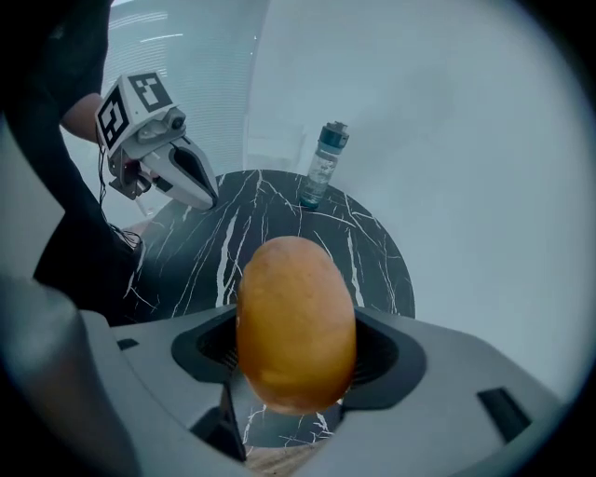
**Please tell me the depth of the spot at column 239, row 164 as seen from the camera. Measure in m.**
0.856 meters

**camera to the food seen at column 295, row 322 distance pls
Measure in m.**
0.058 meters

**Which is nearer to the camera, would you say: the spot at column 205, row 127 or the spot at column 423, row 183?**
The spot at column 423, row 183

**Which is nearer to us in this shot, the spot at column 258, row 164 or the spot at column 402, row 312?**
The spot at column 402, row 312

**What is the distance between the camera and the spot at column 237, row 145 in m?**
0.770 meters

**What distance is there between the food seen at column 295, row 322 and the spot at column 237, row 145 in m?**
1.018 meters

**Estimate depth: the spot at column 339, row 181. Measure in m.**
0.733 meters

